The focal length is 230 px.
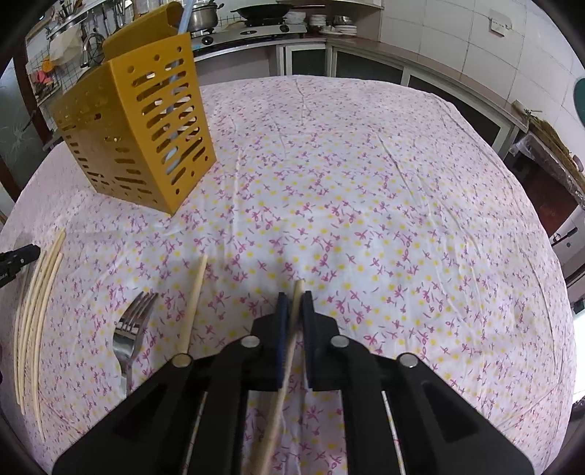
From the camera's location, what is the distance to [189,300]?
0.124m

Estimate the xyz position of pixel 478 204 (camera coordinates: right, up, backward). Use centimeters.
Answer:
(18.2, 3.5, -16.4)

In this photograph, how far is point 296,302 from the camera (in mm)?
124

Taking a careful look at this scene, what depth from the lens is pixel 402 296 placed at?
124 millimetres

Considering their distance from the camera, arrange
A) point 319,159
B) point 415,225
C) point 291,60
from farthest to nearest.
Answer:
point 291,60 > point 319,159 > point 415,225

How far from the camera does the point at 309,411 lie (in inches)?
3.59

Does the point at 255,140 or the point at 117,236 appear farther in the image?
the point at 255,140

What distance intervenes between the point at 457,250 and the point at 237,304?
0.527ft

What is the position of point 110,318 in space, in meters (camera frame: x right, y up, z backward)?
(-0.132, -0.057, -0.115)

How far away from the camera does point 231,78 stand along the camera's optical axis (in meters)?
0.887

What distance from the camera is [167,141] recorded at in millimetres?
138

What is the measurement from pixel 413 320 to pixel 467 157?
0.230 m

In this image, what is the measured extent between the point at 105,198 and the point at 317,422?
0.897ft

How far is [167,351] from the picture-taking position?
10.8 centimetres

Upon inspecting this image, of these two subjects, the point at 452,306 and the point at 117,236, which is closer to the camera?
the point at 452,306

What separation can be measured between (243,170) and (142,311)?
141mm

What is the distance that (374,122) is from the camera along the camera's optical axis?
23.5 cm
